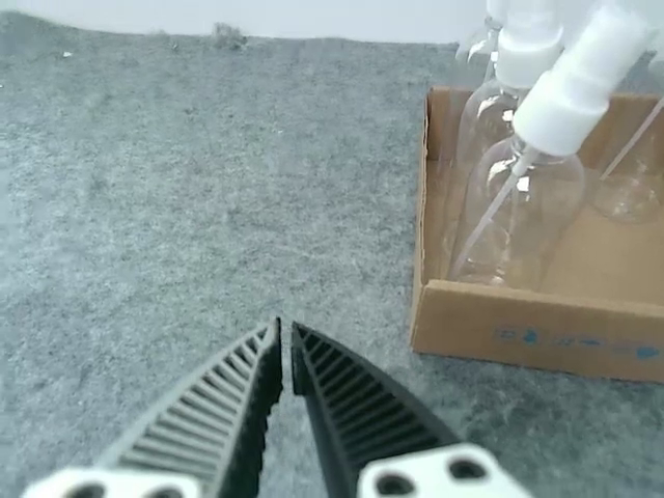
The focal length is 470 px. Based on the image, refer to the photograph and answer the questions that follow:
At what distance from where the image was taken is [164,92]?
0.443 meters

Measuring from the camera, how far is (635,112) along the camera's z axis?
0.295 m

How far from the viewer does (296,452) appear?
8.49 inches

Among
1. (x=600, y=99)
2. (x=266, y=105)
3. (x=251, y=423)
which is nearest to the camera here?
(x=251, y=423)

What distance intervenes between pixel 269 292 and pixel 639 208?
0.247 metres

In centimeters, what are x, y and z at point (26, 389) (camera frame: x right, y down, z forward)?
(-16.1, 7.1, 24.8)

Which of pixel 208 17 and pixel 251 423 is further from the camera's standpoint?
pixel 208 17

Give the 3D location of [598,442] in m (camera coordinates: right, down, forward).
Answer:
(0.122, 0.085, 0.213)

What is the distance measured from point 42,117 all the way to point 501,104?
40.4 cm

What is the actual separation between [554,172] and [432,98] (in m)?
0.166

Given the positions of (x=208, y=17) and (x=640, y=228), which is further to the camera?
(x=208, y=17)

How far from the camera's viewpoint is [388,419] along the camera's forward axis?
9.1 cm

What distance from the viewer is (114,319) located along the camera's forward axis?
27.3 cm

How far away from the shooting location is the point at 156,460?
81mm

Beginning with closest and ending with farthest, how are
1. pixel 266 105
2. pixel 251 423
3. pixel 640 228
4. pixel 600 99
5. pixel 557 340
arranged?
pixel 251 423, pixel 600 99, pixel 557 340, pixel 640 228, pixel 266 105

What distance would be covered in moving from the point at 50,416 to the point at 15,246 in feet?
0.462

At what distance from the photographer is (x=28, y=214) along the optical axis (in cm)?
34.2

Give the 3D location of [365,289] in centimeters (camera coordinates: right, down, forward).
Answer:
(2.1, 2.1, 27.6)

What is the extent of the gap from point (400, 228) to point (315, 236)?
56mm

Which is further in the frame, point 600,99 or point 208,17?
point 208,17

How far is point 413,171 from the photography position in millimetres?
347

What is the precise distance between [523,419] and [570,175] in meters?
0.114

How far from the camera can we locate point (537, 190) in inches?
7.79
